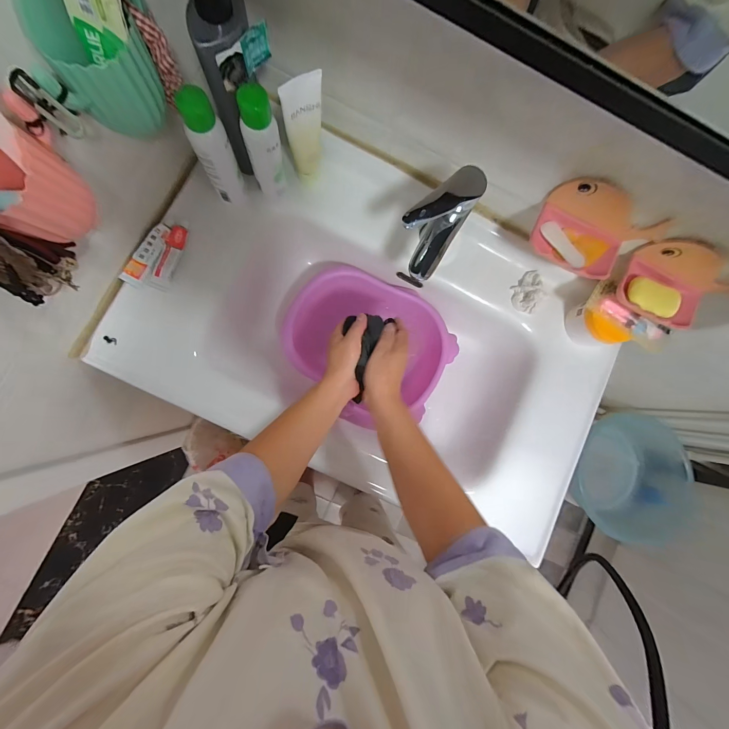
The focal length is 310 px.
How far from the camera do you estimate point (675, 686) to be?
83.6 centimetres

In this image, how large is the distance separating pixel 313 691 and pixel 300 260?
562 millimetres

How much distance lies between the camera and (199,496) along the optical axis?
0.279m

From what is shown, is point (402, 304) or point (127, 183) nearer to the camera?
point (127, 183)

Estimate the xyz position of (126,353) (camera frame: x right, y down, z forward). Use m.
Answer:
(-0.349, -0.015, 0.454)

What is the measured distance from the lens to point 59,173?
279 millimetres

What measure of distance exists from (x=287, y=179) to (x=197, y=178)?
13.4 centimetres

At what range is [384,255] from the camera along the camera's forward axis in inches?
21.37

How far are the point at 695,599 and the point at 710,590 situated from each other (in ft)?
0.144

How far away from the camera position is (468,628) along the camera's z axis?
0.784ft

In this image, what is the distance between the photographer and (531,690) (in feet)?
0.623

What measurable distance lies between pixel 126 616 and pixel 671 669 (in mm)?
1377

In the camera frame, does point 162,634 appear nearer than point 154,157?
Yes

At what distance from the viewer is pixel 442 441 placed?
61.8cm

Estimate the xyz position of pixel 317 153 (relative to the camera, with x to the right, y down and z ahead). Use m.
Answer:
(-0.070, -0.313, 0.460)

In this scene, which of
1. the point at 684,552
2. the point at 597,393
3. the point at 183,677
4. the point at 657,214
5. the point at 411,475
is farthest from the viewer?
the point at 684,552

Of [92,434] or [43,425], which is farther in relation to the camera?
[92,434]

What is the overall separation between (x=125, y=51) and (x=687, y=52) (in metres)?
0.635

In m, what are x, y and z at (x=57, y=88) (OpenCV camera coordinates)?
(-0.271, -0.244, 0.274)

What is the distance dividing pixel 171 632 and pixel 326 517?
1044 mm

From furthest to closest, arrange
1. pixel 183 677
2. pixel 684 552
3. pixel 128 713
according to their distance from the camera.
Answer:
1. pixel 684 552
2. pixel 183 677
3. pixel 128 713

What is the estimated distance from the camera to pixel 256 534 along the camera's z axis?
311 mm

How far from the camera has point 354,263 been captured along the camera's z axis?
579mm
